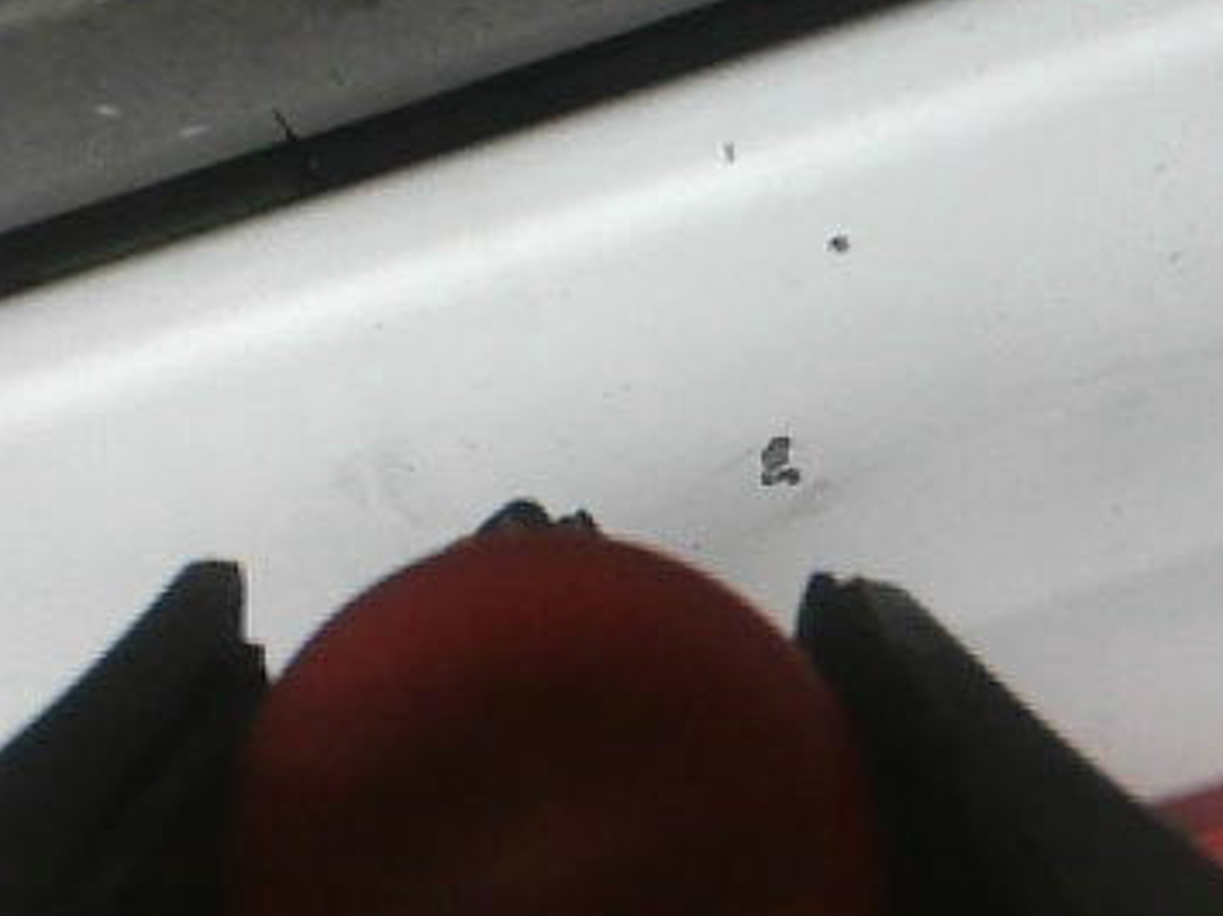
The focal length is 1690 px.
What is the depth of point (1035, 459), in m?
0.25
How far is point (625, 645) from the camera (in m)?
0.10
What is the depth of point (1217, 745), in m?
0.24
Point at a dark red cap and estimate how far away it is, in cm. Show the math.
Position in the image: (556, 855)
Edges: (229, 862), (873, 862)
Apparent size = 873 - 229 = 644 px
Real size ≈ 3.7 cm
Distance = focal length × real size / apparent size = 1690 × 3.7 / 644 = 9.7 cm
